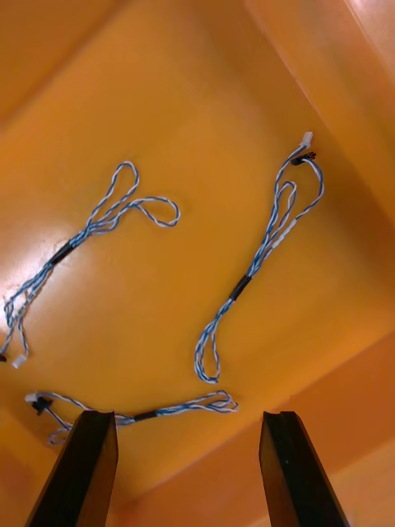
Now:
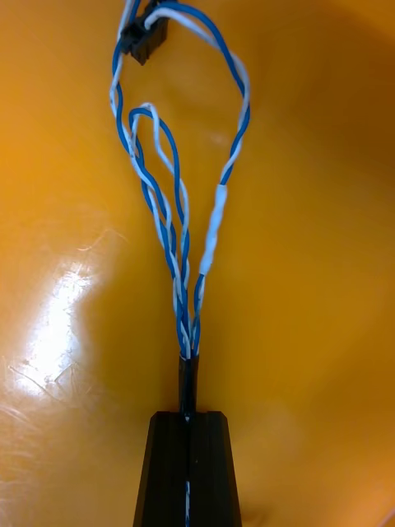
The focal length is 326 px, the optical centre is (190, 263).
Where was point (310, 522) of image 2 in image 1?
[263, 382]
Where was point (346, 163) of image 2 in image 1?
[341, 230]
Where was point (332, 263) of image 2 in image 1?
[321, 265]
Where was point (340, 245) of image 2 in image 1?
[326, 259]
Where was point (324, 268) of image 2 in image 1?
[317, 266]
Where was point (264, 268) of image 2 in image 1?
[296, 256]
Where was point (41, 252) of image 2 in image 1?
[218, 214]
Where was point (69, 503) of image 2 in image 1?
[163, 329]
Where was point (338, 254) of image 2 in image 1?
[324, 262]
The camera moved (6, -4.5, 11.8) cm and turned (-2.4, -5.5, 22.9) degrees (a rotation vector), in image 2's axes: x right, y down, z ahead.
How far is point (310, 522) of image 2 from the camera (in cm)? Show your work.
Match in image 1: (263, 382)
Lens distortion: too large to triangulate
Estimated depth ≈ 11.1 cm
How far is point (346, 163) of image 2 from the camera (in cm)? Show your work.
Match in image 1: (341, 230)
Lens distortion: small
Without the rotation = (341, 230) rotated by (2.4, 5.5, -22.9) degrees = (352, 149)
Shift in y = 149 - 163 = -14 px
Pixels from centre = 149 - 263 = -114 px
Depth = (focal length · move down - pixels from centre · move ahead) / shift = (326 · (-4.5) - (-114) · 11.8) / (-14) = (-1467 - (-1345.2)) / (-14) = -121.8 / (-14) = 8.7 cm
